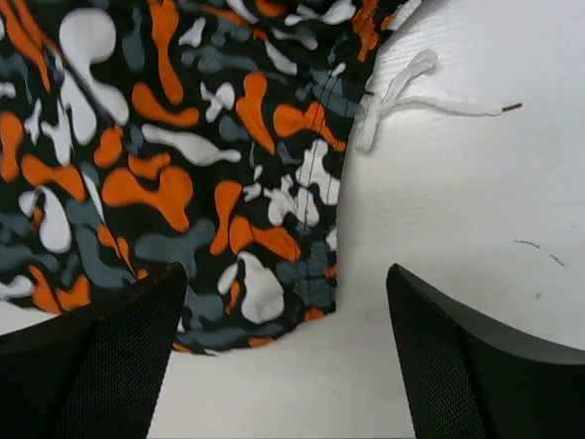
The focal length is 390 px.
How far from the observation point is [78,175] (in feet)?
1.005

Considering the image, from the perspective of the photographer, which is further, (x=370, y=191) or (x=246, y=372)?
(x=246, y=372)

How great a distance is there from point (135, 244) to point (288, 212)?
11.1 cm

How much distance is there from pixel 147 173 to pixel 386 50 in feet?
0.585

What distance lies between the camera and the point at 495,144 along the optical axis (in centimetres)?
24.3

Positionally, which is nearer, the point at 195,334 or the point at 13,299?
the point at 195,334

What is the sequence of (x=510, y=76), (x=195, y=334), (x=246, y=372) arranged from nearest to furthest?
(x=510, y=76) → (x=195, y=334) → (x=246, y=372)

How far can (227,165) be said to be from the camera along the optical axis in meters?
0.268

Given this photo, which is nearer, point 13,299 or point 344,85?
point 344,85

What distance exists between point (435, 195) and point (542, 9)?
12.3 cm

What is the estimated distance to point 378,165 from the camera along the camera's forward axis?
261 mm

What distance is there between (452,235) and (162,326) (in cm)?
20.0

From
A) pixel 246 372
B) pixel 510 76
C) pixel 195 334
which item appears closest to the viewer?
pixel 510 76

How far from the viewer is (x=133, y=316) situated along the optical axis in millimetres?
106

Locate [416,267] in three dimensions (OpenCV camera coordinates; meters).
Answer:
(0.086, 0.033, 0.267)

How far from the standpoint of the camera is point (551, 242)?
24.5 cm

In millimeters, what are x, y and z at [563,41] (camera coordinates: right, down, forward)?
(159, -105, 225)

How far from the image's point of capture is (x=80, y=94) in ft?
0.899

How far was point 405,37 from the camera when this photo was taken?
0.244 m

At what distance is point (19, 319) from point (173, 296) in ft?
1.015

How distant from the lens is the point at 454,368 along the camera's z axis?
0.084 m

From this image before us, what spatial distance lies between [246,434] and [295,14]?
32.1 cm

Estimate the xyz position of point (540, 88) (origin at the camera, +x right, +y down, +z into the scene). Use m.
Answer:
(0.150, -0.080, 0.232)
